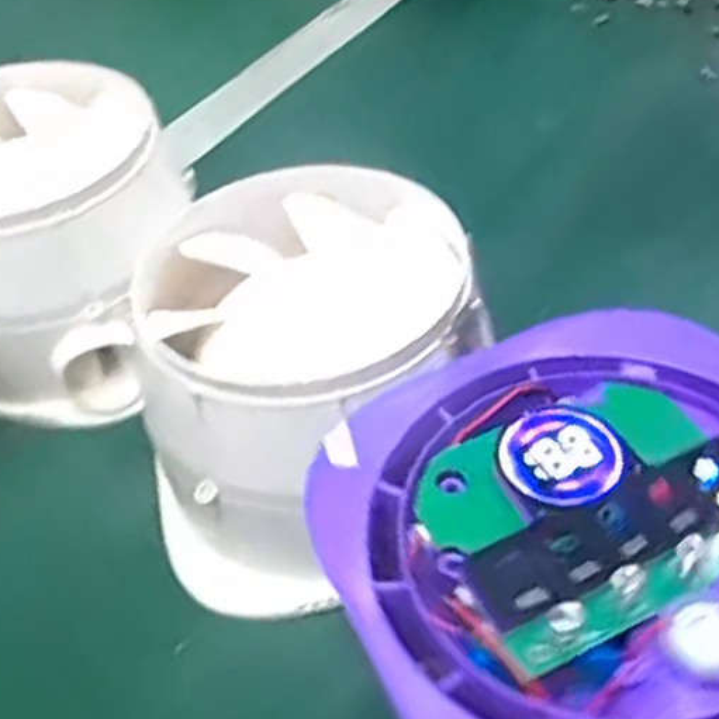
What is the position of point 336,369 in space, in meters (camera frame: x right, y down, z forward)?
(-0.007, 0.003, 0.329)

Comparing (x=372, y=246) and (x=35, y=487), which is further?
(x=35, y=487)

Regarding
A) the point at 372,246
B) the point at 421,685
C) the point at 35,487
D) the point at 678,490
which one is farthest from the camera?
the point at 35,487

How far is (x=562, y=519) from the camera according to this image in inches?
10.13

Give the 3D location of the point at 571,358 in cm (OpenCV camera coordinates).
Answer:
(6.5, 0.0, 30.5)

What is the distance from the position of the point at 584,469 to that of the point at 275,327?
0.125m

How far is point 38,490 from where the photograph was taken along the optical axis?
465 mm

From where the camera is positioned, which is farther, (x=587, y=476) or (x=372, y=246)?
(x=372, y=246)

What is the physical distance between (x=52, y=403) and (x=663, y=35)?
17.15 inches

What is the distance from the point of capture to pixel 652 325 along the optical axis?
0.308 meters

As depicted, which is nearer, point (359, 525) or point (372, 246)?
point (359, 525)

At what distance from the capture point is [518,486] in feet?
0.877

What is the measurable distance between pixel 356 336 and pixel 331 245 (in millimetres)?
48

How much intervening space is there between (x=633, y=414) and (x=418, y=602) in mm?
86

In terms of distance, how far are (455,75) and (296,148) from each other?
10.8 cm

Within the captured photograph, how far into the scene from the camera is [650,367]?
0.299 metres

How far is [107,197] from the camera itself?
396 millimetres

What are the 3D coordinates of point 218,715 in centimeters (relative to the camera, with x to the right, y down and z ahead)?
(-5.2, 13.1, 38.3)

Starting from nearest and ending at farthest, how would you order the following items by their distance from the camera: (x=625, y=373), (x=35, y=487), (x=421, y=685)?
(x=421, y=685) → (x=625, y=373) → (x=35, y=487)

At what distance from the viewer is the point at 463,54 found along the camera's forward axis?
60.7 centimetres

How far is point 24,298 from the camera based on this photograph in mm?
401

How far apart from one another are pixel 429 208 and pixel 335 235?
37mm

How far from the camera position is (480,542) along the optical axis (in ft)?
0.849
